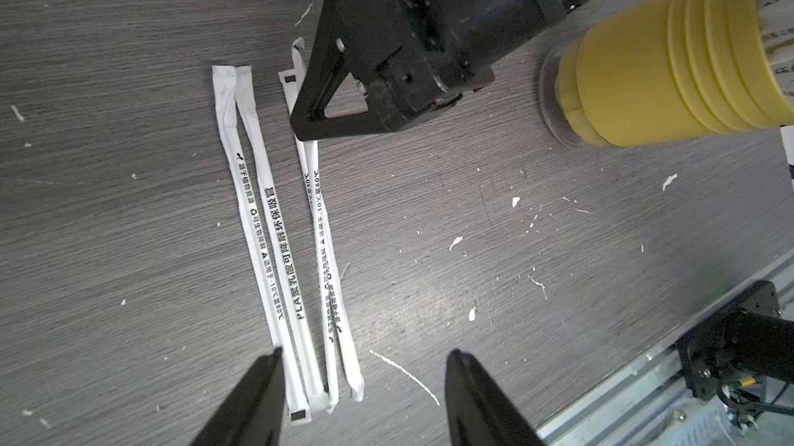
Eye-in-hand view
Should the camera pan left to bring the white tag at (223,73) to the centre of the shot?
yes
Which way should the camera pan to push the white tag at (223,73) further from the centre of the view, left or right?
right
